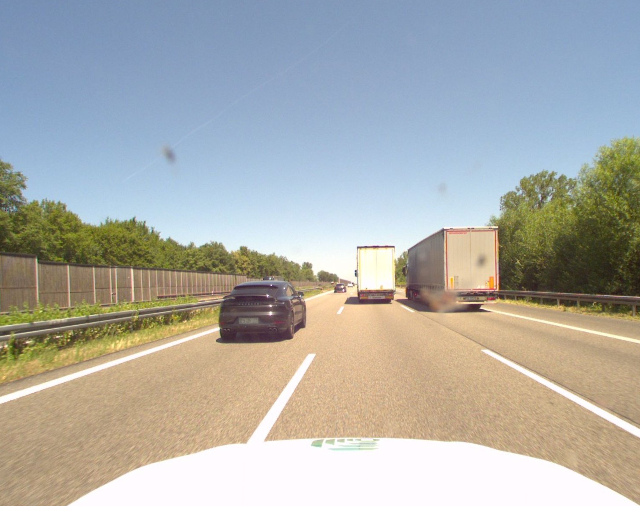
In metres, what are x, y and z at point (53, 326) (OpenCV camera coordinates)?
(-6.36, 1.76, 10.36)

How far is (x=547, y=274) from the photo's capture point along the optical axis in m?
26.8

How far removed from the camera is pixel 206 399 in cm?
559

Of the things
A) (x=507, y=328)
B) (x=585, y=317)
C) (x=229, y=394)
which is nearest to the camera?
(x=229, y=394)

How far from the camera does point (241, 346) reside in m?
10.4

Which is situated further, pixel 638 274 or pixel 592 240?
pixel 592 240

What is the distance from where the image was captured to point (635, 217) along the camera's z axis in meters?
21.4

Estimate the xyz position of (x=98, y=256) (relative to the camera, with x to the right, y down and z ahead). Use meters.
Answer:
(-24.57, 0.47, 48.35)

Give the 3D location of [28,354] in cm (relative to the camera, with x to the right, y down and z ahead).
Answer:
(-604, 210, 899)

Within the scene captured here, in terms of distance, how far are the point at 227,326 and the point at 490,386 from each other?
223 inches

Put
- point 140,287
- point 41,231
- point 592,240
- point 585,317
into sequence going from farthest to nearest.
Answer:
1. point 140,287
2. point 41,231
3. point 592,240
4. point 585,317

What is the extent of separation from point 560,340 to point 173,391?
8681mm

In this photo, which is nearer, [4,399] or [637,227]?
[4,399]

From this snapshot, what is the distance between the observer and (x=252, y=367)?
7747 millimetres

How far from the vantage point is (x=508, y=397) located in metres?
5.14

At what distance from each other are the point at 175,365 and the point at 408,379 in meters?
4.56

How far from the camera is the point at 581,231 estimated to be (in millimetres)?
22940

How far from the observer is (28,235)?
37666 millimetres

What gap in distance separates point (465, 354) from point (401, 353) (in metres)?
1.27

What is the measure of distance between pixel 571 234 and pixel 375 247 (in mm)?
12274

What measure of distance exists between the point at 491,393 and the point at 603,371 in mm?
2522

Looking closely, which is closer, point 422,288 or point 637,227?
point 637,227

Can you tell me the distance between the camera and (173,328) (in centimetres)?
1467
